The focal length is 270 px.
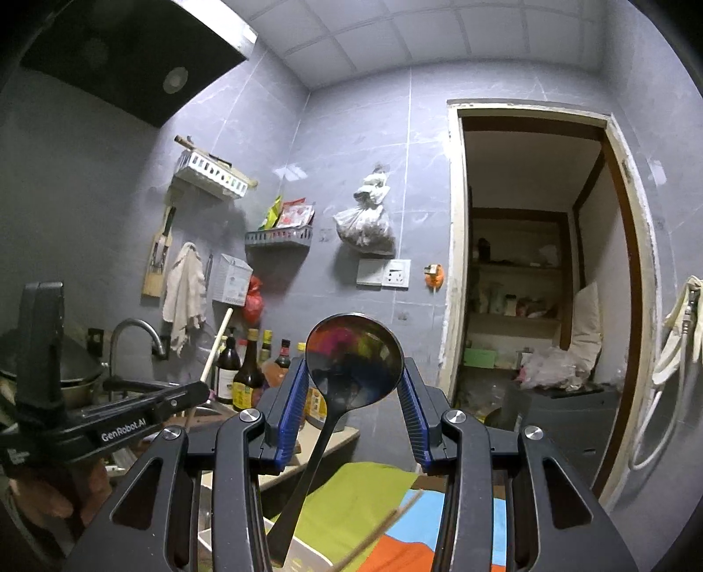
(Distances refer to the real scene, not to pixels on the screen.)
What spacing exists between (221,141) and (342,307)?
0.776 m

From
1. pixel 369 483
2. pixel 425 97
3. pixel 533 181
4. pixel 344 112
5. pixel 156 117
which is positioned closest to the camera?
pixel 369 483

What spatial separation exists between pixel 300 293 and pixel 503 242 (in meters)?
1.694

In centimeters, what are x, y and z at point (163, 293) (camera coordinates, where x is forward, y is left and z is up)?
(70.5, 58.2, 0.2)

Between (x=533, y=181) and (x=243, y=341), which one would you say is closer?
(x=243, y=341)

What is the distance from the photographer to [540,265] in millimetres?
1650

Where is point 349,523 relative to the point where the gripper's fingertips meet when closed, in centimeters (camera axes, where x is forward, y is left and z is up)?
(18.1, -0.1, -32.4)

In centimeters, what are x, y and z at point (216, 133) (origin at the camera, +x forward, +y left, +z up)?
(79.4, 49.6, 60.3)

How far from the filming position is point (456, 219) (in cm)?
77.9

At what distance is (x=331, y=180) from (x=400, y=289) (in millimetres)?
531

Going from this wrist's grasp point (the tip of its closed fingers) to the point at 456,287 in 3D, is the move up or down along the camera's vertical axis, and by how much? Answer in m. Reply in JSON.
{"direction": "up", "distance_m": 0.056}

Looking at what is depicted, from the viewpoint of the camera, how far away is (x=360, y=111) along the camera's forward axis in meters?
1.023

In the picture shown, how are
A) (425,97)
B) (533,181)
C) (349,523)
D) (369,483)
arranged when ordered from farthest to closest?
(533,181) > (425,97) > (369,483) > (349,523)

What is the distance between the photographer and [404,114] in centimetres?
91.6

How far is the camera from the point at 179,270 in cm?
72.6

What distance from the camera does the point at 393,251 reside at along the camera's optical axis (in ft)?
2.747

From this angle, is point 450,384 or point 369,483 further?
point 450,384

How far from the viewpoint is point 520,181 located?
1555mm

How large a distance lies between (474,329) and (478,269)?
0.458 m

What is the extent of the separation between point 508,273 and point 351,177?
1.497m

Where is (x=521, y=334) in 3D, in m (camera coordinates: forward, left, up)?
(1.701, -1.288, -0.300)

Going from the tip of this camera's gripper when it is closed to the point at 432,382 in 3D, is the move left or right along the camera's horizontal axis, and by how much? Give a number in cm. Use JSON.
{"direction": "right", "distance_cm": 24.0}

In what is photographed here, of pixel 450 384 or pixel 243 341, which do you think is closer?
pixel 450 384

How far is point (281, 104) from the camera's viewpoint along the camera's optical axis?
106.3 centimetres

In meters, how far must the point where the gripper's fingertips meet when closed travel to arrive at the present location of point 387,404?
0.715

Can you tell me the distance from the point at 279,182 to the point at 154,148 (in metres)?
0.622

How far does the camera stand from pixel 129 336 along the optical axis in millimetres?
605
